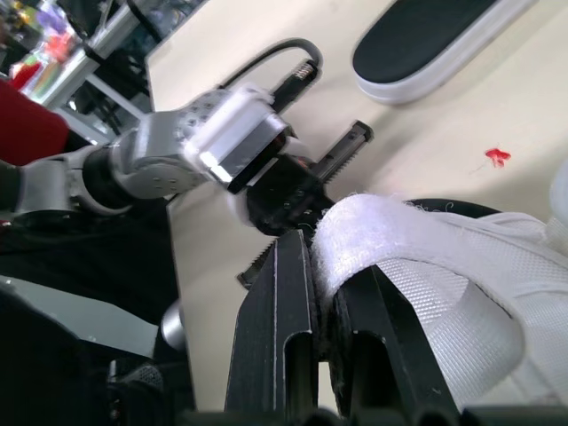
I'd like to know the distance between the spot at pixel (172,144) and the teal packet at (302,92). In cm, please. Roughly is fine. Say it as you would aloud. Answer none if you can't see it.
none
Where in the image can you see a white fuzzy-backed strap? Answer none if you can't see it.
(390,233)
